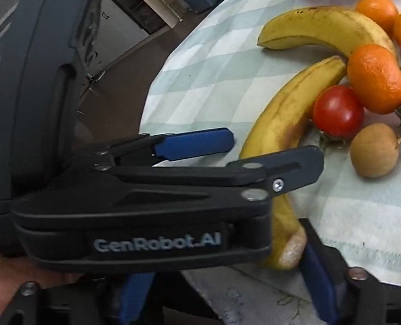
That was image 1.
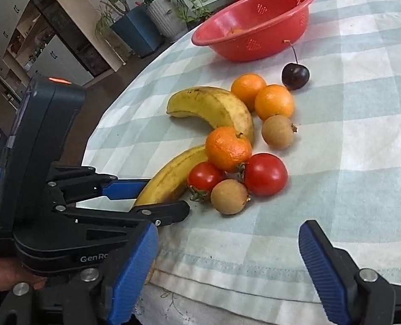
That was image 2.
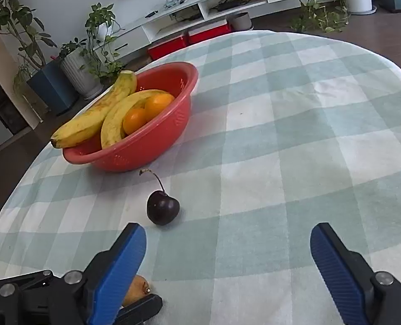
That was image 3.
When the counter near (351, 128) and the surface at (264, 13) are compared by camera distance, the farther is the surface at (264, 13).
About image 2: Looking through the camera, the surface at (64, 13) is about 2484 millimeters away.
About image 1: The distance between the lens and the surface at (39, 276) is 78 millimeters.
